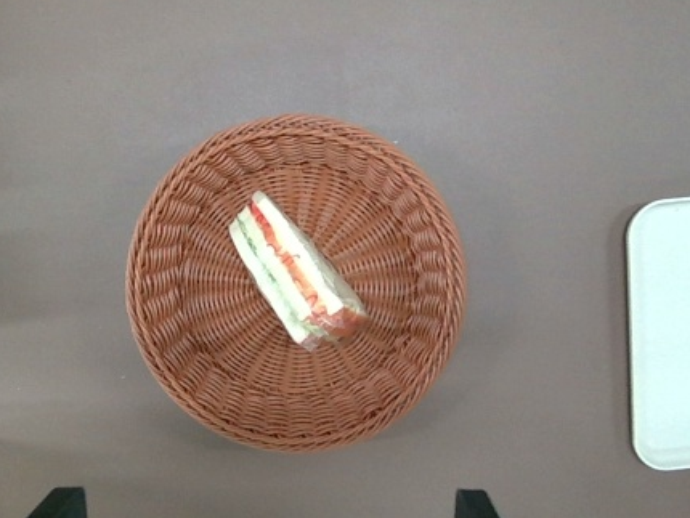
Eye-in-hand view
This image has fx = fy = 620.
Input: Quick one: the small triangular white-bread sandwich near (294, 271) or the spot at (262, 87), which is farther out from the camera?
Output: spot at (262, 87)
Input: Tell me the distance from the viewpoint to the round reddish-brown woven wicker basket near (183, 339). Answer in cm.
Output: 56.8
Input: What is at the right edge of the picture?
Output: It is a white, tray-like object with rounded corners, partly out of view.
Input: What's the range from the camera to the spot at (443, 374)? Answer in cm.
Output: 60.1
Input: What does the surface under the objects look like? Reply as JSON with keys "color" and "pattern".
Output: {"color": "grey", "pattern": "plain"}
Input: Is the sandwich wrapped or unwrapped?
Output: Wrapped in clear plastic
